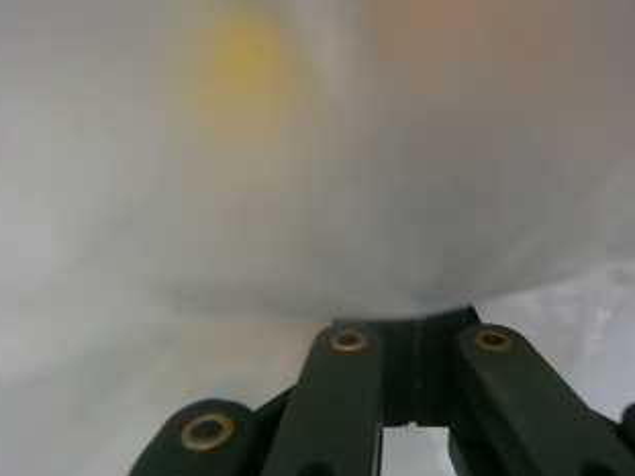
(1) Out of the point at column 311, row 452 and the point at column 217, row 336, which one is the farther away?
Solution: the point at column 217, row 336
(2) Out of the bag at column 350, row 180 and the point at column 570, row 299, which one is the farther away?
Solution: the point at column 570, row 299
(3) Kindly provide the distance between the bag at column 350, row 180 and the point at column 570, row 299. I need it in centimetres. A rough figure will do.
Solution: 11cm
(4) please estimate depth for the point at column 633, row 393
I need it in centimetres. A rough figure will do.
Solution: 17cm
(5) Along the viewing direction, how far away is the point at column 125, row 352? I need it in centimetres. A rough figure will do.
Solution: 16cm
